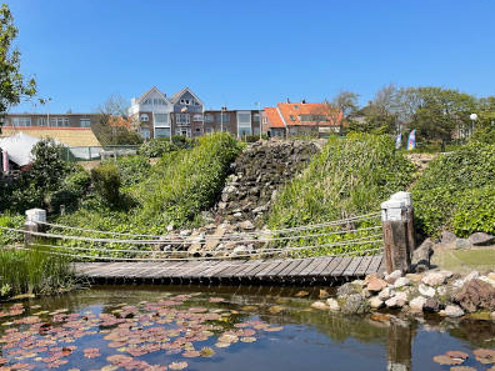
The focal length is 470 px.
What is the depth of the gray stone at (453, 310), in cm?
651.4
